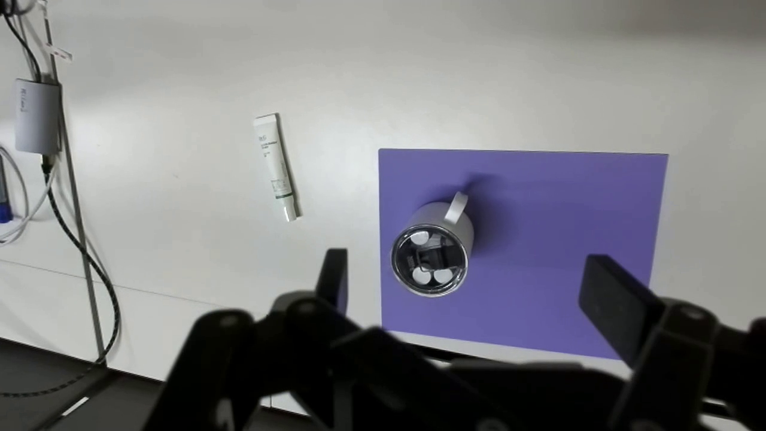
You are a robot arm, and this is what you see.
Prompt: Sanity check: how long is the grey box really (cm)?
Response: 10.5

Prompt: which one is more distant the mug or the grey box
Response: grey box

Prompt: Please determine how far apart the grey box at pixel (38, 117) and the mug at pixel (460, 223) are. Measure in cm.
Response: 63.8

